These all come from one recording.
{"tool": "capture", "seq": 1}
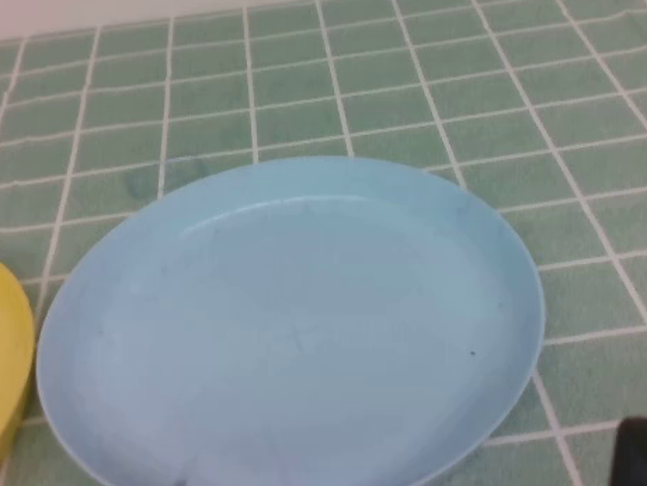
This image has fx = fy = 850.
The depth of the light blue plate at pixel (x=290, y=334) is 33.5 cm.
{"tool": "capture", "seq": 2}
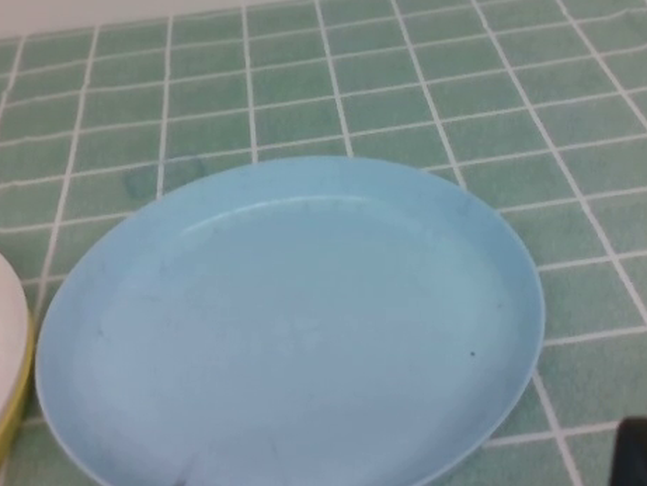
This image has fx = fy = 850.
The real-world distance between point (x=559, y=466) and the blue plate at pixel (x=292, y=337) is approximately 11.0 cm.
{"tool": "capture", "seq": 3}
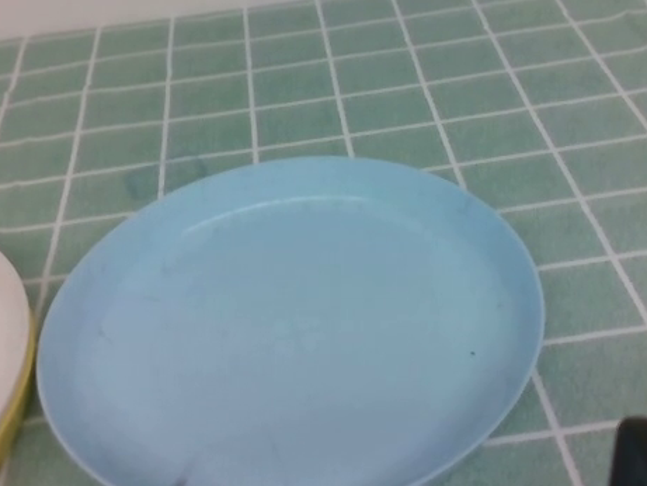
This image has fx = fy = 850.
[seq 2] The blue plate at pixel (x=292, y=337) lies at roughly 33.3 cm from the camera.
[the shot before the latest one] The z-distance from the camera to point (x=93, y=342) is 33.8 cm.
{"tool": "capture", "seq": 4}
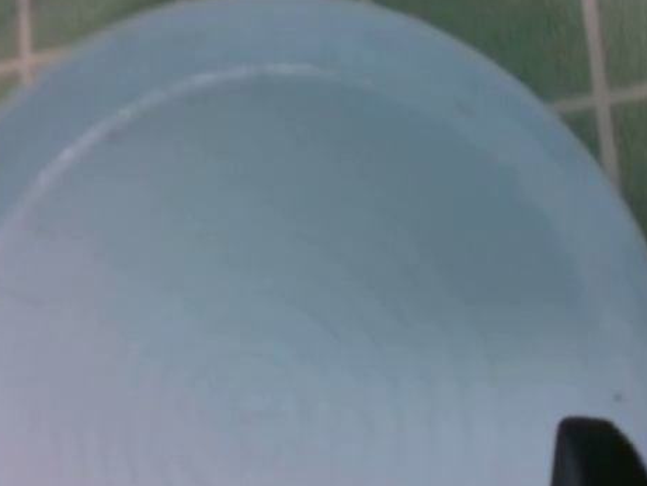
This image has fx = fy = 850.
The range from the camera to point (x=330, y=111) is 21.7 cm.
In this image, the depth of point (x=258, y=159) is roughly 22.2 cm.
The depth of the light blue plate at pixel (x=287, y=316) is 21.7 cm.
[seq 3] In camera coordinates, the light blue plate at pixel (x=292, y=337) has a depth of 33.4 cm.
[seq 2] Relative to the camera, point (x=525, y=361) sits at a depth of 30.3 cm.
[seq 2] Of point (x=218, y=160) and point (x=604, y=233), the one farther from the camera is point (x=218, y=160).
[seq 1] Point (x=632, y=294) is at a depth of 33.7 cm.
